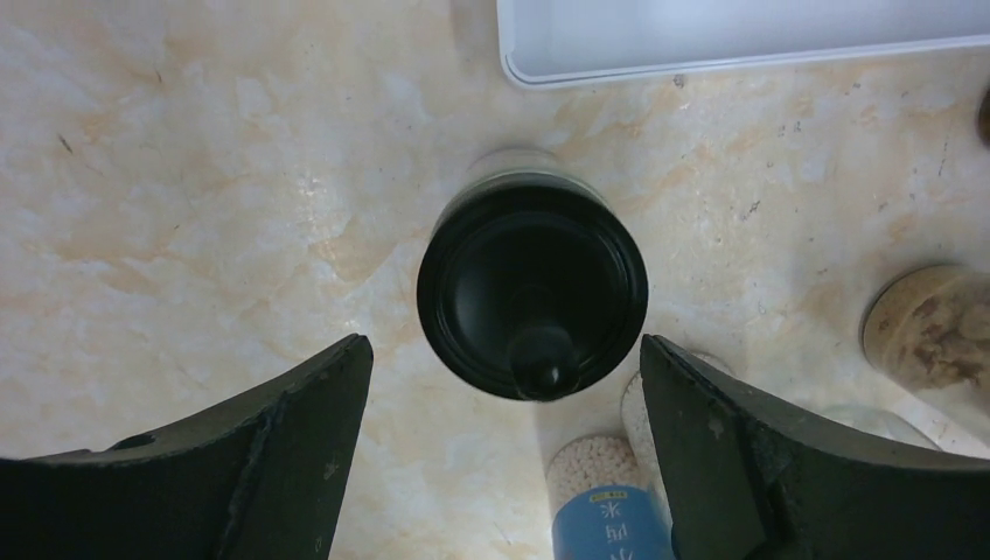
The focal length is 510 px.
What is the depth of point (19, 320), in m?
0.254
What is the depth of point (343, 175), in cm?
23.1
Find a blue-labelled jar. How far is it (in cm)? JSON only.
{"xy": [600, 490], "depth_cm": 23.8}
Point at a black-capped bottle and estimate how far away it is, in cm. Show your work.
Pixel: (530, 291)
Edges: (435, 223), (629, 349)
Size in pixels = √((629 - 435)² + (349 - 223)²) = 231 px
Real size ≈ 6.3 cm
Depth = focal length × real size / size in pixels = 510 × 6.3 / 231 = 13.9 cm
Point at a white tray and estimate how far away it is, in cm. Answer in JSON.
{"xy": [748, 53], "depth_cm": 21.3}
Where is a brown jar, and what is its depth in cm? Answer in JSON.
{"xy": [935, 333], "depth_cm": 22.4}
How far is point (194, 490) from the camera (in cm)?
6.4
